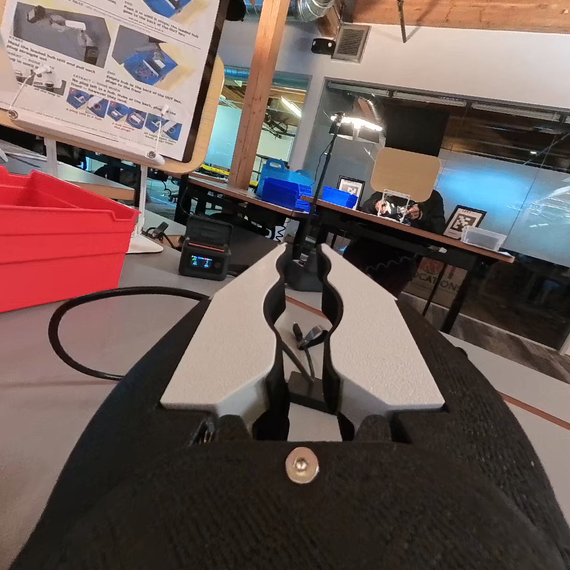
- What is the distance between the surface at column 436, row 362 and the table @ column 43, row 407, measured point to point? [millimeters] A rough figure will do.
= 242
- What is the distance between the surface at column 180, row 104 and the black hub @ column 305, row 394, measured point to point? [millimeters] A rough figure will do.
= 508
- What is the distance between the surface at column 219, row 156 and the surface at column 540, row 187, measured point to point? [millimeters] A rough figure will do.
= 4274
- What is the distance between the surface at column 558, row 1 and the surface at column 24, row 385, measured point to point? [millimeters] A rough figure will do.
= 4539
- How far is the table @ column 43, row 407 from me, looking through this camera? [millimeters] A rough figure will do.
= 200
- What's the depth of the black hub @ column 305, row 394 in this frame? [millimeters] A rough figure will do.
= 257
- How far into the scene is the surface at column 443, row 436, counting from the camera? [millimeters] A rough figure will do.
= 57
